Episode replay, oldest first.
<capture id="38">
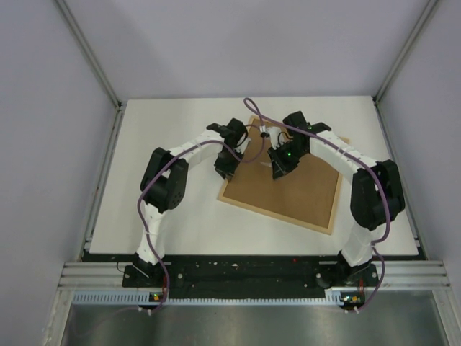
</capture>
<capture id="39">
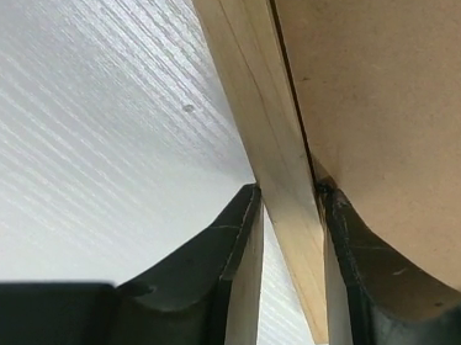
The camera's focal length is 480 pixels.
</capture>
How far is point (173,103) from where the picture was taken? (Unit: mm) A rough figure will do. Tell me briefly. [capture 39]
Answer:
Depth: 136 mm.
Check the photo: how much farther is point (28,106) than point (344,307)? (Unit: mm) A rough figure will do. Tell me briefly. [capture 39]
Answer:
It's 51 mm deeper.
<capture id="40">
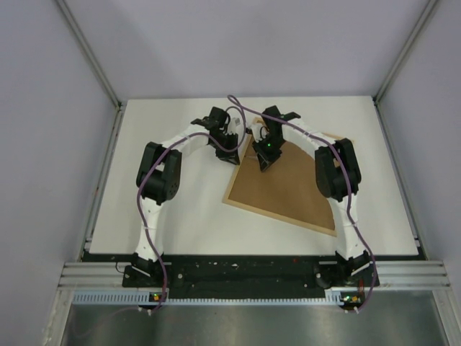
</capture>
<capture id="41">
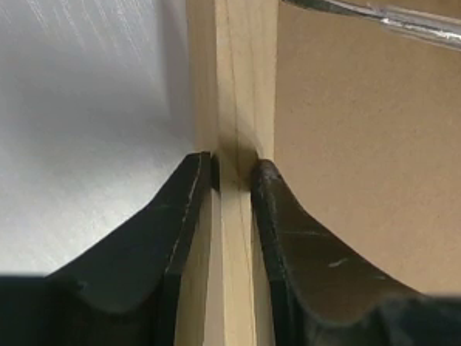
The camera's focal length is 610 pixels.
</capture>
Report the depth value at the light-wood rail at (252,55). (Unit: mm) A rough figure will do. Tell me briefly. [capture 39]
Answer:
109 mm, roughly.
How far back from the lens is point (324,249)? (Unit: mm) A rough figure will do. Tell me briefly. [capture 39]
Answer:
Roughly 152 mm.
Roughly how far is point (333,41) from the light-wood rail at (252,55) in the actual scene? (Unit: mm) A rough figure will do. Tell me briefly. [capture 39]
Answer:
20 mm or so.
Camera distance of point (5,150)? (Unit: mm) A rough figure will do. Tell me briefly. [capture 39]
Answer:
I'd estimate 153 mm.
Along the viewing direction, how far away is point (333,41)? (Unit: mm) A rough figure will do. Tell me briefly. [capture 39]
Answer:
That's 112 mm.
